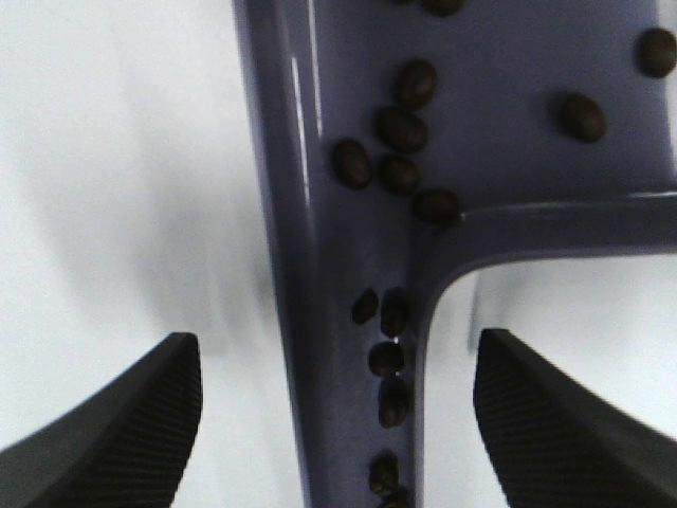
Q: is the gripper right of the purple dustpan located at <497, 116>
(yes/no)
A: No.
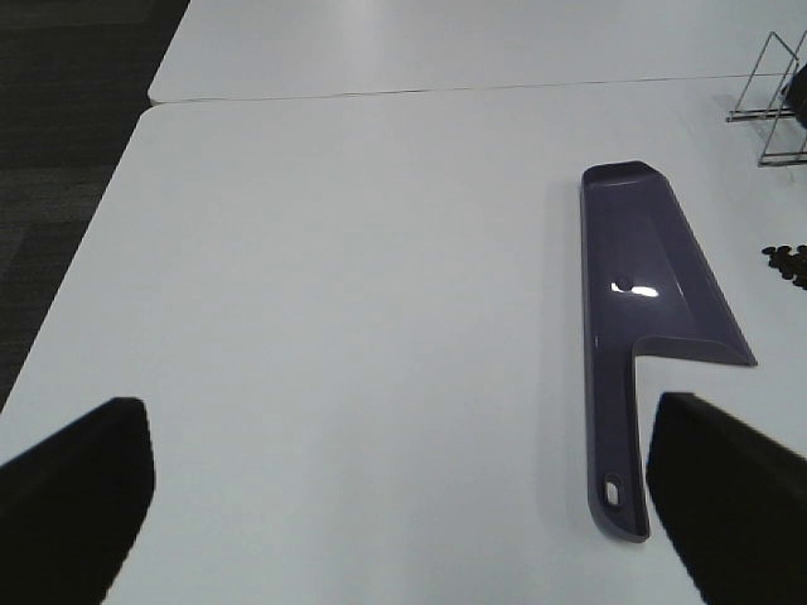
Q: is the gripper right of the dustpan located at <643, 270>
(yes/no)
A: No.
